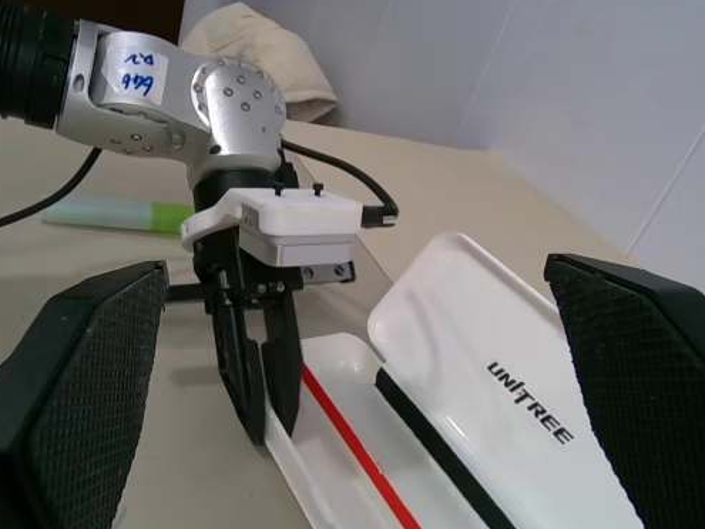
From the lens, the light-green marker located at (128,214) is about four hundred six millimetres away.
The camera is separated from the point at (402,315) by three hundred fifty-three millimetres.
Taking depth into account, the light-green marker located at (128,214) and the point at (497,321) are two hundred seventy-two millimetres apart.
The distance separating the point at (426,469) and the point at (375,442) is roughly thirty millimetres.
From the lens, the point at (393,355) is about three hundred fifty millimetres away.
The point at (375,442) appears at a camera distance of three hundred twelve millimetres.
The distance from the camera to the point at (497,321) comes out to three hundred twelve millimetres.
